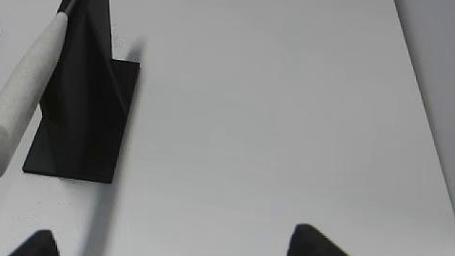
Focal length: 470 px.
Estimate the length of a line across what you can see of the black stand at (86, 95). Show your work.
Physical span ≈ 17.2 cm
Edge pixels: (67, 177), (108, 1)
Span in pixels = √((108 − 67)² + (177 − 1)²) = 181 px
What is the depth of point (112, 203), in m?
0.402
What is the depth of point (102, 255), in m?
0.373
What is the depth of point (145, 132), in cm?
45.0
